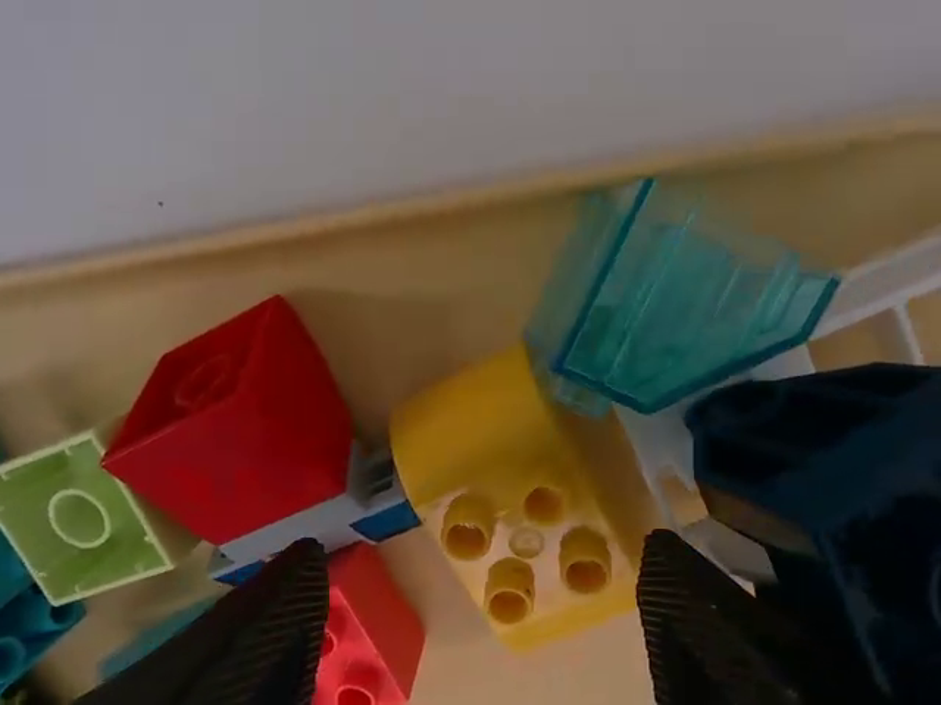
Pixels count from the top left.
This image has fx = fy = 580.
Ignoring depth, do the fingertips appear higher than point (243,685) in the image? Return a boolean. true
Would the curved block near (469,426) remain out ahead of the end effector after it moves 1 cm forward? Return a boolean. true
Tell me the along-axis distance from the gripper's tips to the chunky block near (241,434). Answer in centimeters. 1.4
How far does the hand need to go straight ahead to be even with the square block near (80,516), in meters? 0.022
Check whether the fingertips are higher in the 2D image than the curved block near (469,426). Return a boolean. false
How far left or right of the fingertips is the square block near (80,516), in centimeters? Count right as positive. -8.4
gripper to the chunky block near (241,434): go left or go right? left
